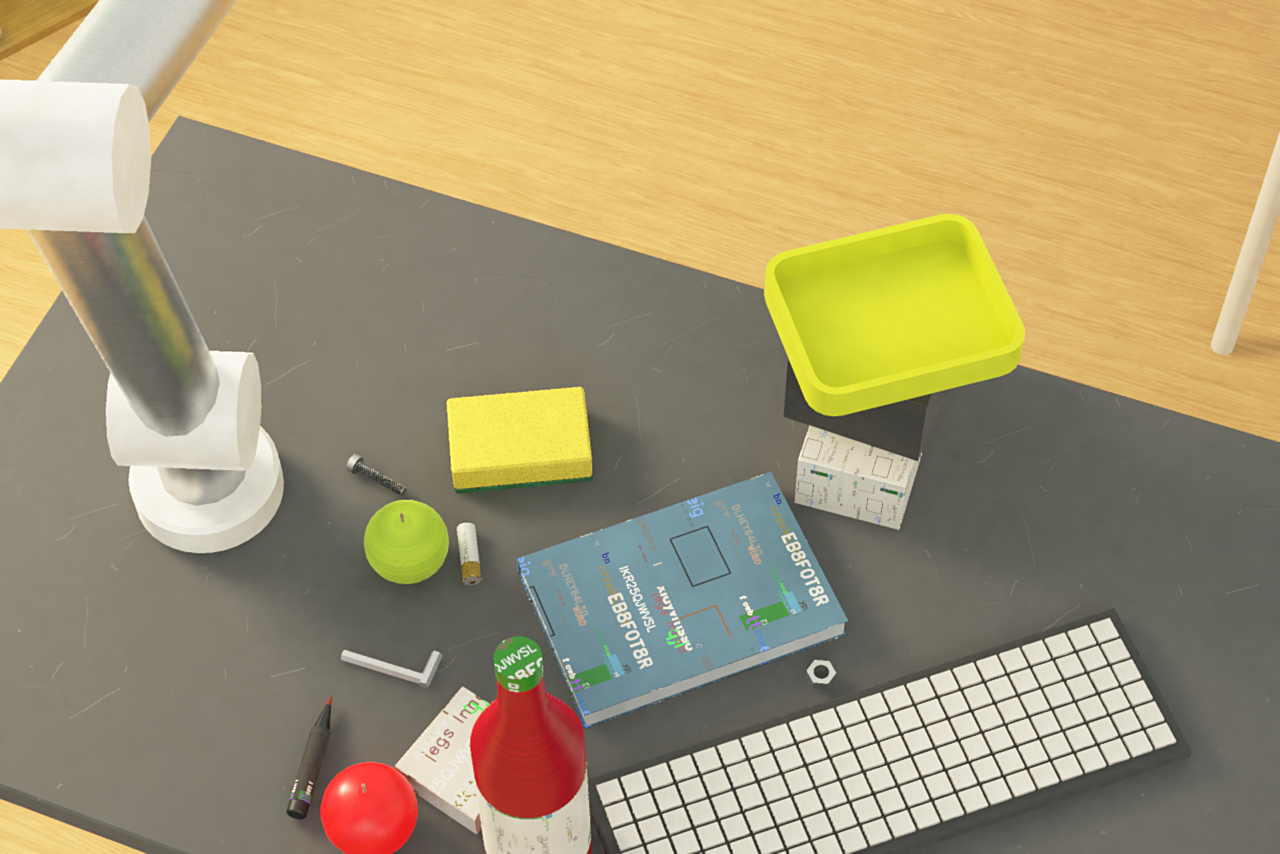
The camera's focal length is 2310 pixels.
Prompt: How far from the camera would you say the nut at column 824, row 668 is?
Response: 1.76 meters

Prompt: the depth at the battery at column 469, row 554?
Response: 1.81 meters

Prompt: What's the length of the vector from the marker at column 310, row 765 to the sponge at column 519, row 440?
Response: 0.31 meters

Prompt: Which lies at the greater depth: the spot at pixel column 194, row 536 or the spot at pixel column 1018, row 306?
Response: The spot at pixel column 1018, row 306

